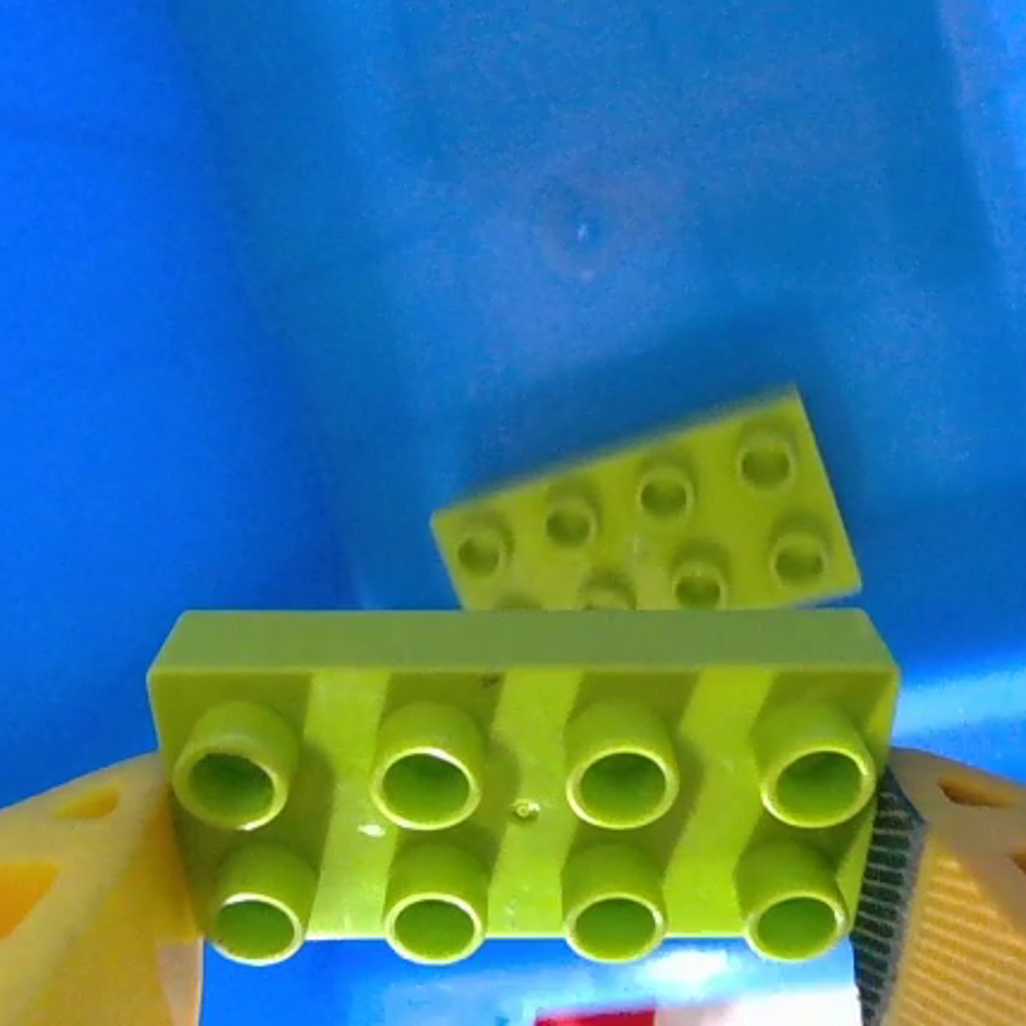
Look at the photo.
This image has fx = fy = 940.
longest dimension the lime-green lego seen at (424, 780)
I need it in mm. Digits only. 59
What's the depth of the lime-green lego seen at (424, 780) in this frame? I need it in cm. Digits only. 8.2
